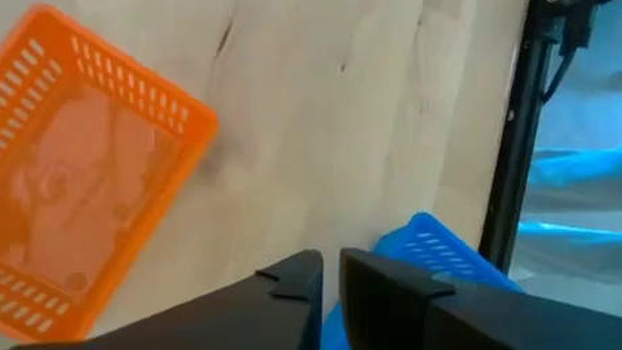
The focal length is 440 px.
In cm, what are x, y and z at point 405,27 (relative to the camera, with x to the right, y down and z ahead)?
(7.5, -11.9, 36.5)

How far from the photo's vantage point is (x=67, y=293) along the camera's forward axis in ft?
0.85

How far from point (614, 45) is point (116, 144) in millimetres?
1780

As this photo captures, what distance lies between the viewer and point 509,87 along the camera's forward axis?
40.3 cm

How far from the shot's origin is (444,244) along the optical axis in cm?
30.5

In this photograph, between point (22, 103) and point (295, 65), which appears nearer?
point (22, 103)

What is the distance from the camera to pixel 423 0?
1.223ft

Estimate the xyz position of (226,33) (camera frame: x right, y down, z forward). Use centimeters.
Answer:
(-6.0, -9.9, 30.8)

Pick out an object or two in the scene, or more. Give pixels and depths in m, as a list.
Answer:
- blue basket (431, 246): 0.311 m

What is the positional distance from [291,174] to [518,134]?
20.8 cm

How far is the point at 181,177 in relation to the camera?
0.24 metres

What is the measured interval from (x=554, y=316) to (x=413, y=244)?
0.27m

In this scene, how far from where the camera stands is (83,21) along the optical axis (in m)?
0.27

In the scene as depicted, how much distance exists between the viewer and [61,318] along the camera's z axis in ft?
0.79

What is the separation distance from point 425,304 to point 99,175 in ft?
0.84

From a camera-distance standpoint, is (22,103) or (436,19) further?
(436,19)

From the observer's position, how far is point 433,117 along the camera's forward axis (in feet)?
1.21
